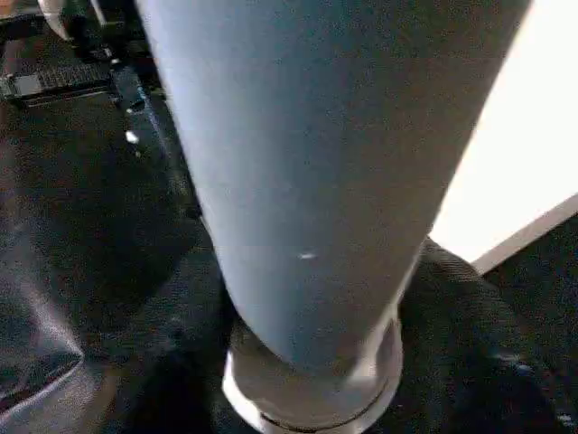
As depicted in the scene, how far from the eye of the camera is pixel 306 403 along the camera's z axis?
0.308ft

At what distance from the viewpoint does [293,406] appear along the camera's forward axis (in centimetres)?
9.4
